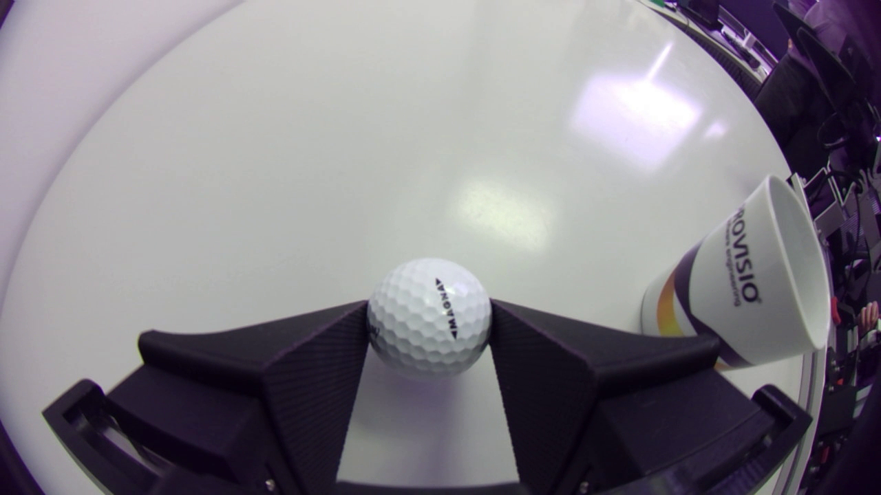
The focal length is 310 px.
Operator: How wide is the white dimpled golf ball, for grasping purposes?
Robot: 49 millimetres
